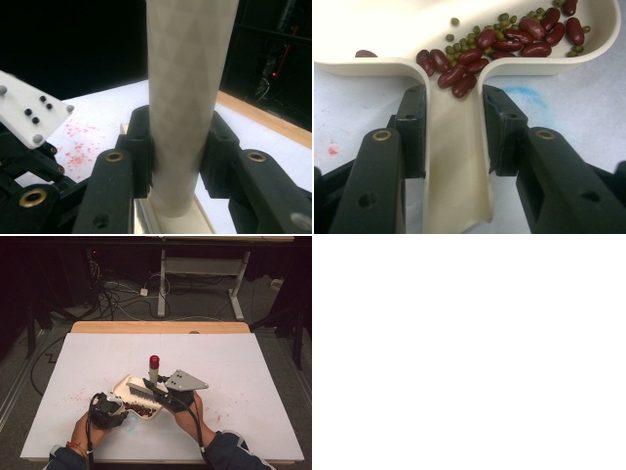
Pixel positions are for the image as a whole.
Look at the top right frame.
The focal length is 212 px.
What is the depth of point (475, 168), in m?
0.09
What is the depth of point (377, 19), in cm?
11.7
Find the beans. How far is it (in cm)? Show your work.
Location: (488, 44)
Endpoints: (478, 46), (493, 31)
Apparent size = sqrt((493 - 478)^2 + (46 - 31)^2) = 21 px
Physical size: about 1.1 cm
Depth = focal length * physical size / apparent size = 212 * 1.1 / 21 = 11.1 cm
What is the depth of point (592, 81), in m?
0.12
